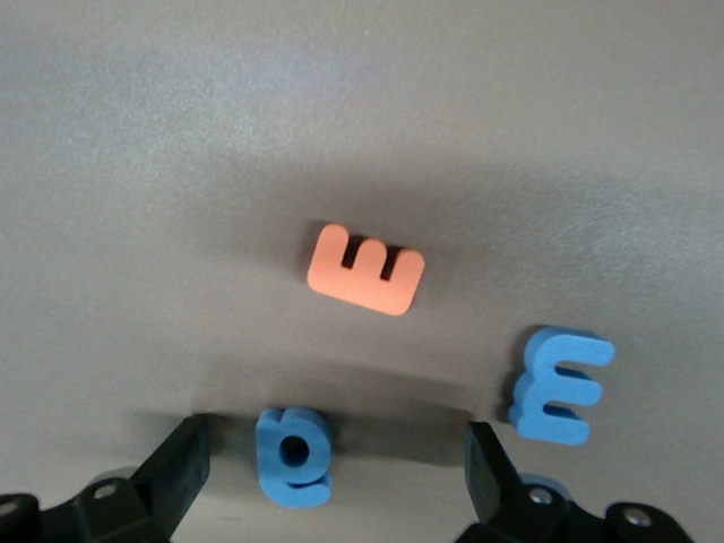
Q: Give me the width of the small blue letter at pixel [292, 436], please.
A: 2.4 centimetres
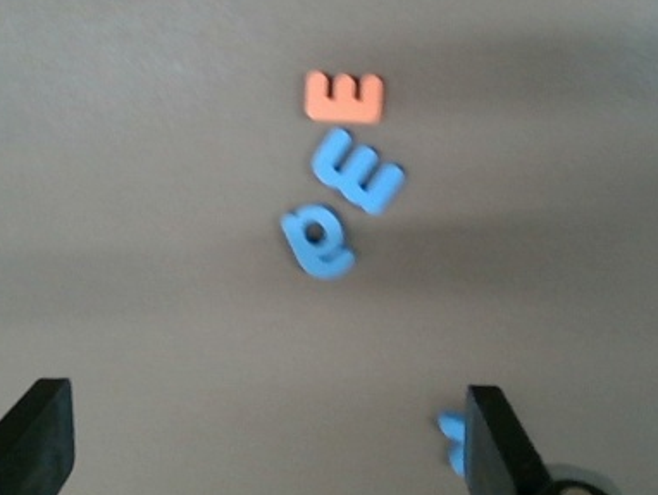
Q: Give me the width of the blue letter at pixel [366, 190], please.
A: 2.3 centimetres
